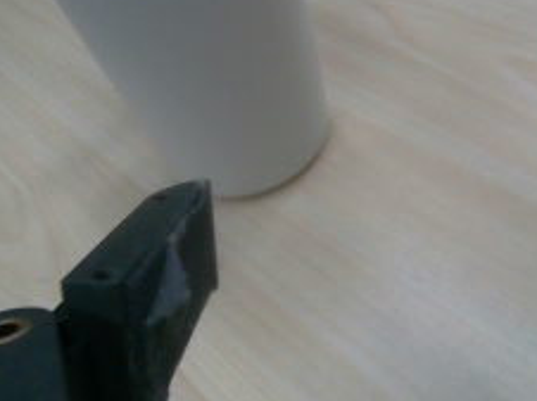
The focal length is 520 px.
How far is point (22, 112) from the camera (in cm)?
26.5
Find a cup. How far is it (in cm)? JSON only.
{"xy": [191, 24], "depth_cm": 13.8}
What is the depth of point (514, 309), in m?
0.157
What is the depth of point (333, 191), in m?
0.198
